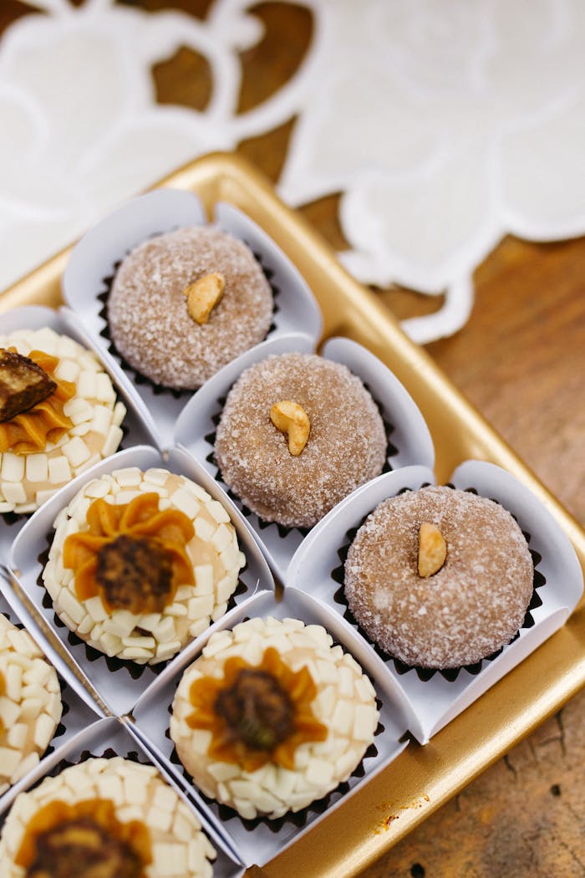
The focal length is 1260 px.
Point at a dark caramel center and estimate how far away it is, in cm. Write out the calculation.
Position in the image: (257, 709)
Edges: (235, 680), (281, 742)
Size in the image = sqrt((281 - 235)^2 + (742 - 680)^2) = 77 px
Physical size ≈ 1.2 cm
Depth = focal length * physical size / size in the image = 1260 * 1.2 / 77 = 19.6 cm
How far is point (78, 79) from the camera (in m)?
0.319
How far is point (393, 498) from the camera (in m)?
0.234
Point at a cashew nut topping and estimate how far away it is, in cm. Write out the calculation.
Position in the image: (205, 296)
Edges: (192, 318), (217, 271)
Size in the image = sqrt((217 - 192)^2 + (318 - 271)^2) = 53 px
Physical size ≈ 1.0 cm
Depth = focal length * physical size / size in the image = 1260 * 1.0 / 53 = 23.8 cm
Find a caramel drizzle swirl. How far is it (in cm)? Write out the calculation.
Position in the image: (232, 736)
Edges: (187, 718), (312, 713)
Size in the image = sqrt((312 - 187)^2 + (718 - 713)^2) = 125 px
Physical size ≈ 2.0 cm
Depth = focal length * physical size / size in the image = 1260 * 2.0 / 125 = 20.2 cm
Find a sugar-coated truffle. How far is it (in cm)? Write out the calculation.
Position in the image: (445, 594)
Edges: (344, 576), (532, 579)
Size in the image = sqrt((532 - 344)^2 + (579 - 576)^2) = 188 px
Physical size ≈ 3.4 cm
Depth = focal length * physical size / size in the image = 1260 * 3.4 / 188 = 22.8 cm
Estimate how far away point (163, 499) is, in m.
0.223
